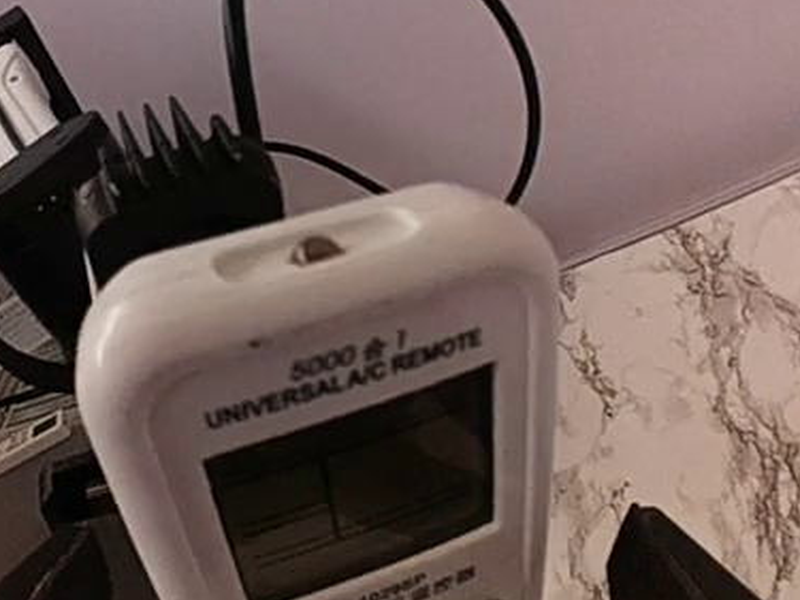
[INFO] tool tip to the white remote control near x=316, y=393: 39 millimeters
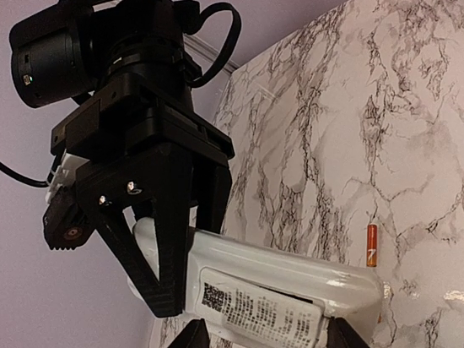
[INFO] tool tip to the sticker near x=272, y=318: 12 millimeters
